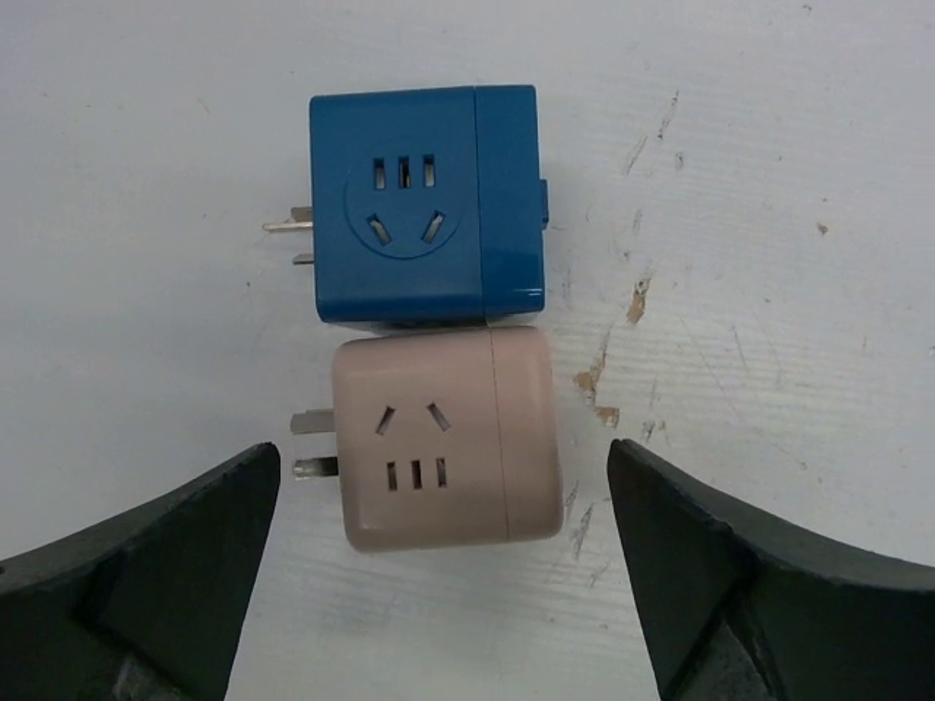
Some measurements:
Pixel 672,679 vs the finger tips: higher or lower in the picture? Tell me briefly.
Pixel 672,679 is lower in the picture.
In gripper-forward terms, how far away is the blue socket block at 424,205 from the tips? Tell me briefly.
About 4.2cm, forward only.
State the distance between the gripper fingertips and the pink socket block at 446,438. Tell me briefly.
Distance is 0.6cm.
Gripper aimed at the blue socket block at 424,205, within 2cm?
No.
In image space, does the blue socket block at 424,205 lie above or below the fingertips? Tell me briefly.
The blue socket block at 424,205 appears above the fingertips in the image.
